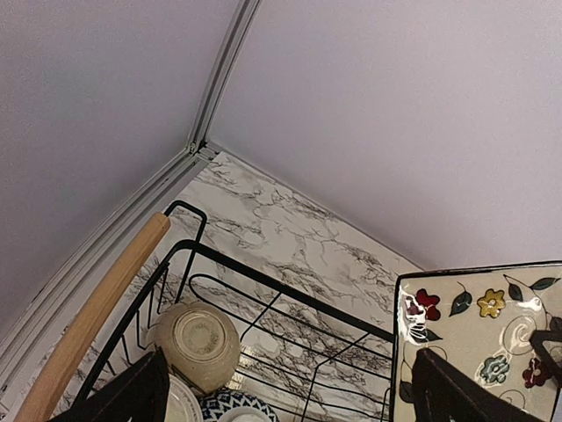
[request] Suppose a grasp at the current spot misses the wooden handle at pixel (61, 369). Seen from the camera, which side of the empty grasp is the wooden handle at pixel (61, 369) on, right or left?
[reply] left
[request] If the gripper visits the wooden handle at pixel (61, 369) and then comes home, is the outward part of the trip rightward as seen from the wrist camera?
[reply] no
